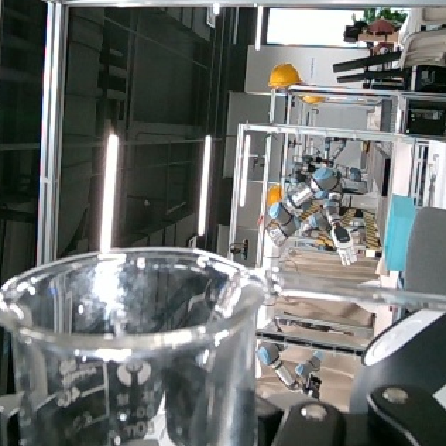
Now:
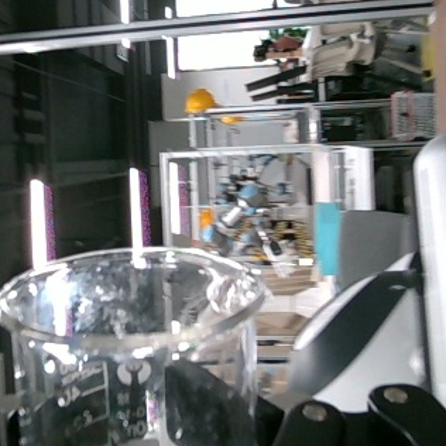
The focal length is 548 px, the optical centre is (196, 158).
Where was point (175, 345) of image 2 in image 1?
moved
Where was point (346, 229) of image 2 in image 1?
[420, 226]
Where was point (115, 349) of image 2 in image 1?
moved
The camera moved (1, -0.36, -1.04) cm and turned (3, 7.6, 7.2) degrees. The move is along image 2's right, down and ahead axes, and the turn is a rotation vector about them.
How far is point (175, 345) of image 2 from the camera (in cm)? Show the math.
In image 1: it moved, so can't triangulate
Estimated depth ≈ 9.4 cm
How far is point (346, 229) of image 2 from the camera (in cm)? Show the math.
In image 1: (420, 226)
Lens distortion: small
With the camera's turn undone = (420, 226) rotated by (-3, -7.6, -7.2) degrees = (348, 228)
Parallax in x = 348 − 346 = 2 px, too small to triangulate
Estimated depth ≈ 222.7 cm
